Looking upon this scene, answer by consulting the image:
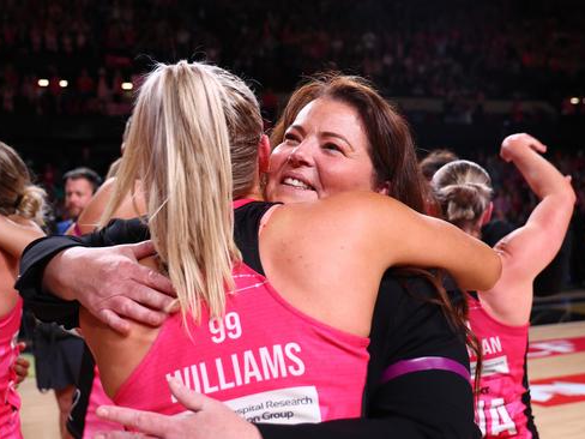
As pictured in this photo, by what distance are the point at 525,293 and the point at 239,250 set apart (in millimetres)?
1321

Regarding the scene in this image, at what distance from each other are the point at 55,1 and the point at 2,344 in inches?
489

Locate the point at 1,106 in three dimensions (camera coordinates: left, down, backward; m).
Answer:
(3.79, -1.48, -11.28)

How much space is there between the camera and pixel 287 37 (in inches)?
648

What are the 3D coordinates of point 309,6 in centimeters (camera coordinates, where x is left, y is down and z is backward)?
(-36, -444, -1801)

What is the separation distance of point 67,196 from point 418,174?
406cm

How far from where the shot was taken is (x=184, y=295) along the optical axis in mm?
1245

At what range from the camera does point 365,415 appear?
1.38 metres

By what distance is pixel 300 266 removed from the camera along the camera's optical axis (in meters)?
1.27

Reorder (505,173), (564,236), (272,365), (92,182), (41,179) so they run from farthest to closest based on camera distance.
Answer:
1. (505,173)
2. (41,179)
3. (92,182)
4. (564,236)
5. (272,365)

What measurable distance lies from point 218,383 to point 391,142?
666mm

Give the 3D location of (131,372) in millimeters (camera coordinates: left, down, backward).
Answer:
(239, 226, -1281)

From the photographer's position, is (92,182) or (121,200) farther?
(92,182)

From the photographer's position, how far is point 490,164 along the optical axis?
14586 mm

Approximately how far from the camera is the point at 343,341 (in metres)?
1.27

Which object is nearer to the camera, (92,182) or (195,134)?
(195,134)

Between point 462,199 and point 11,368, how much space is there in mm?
1477

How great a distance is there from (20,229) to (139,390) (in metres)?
1.38

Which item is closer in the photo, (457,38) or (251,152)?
(251,152)

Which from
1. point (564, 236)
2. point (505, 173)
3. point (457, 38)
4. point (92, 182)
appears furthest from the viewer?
point (457, 38)

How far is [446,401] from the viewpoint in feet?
4.41

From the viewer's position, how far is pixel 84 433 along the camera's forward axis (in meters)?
2.87

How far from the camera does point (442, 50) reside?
1804 centimetres
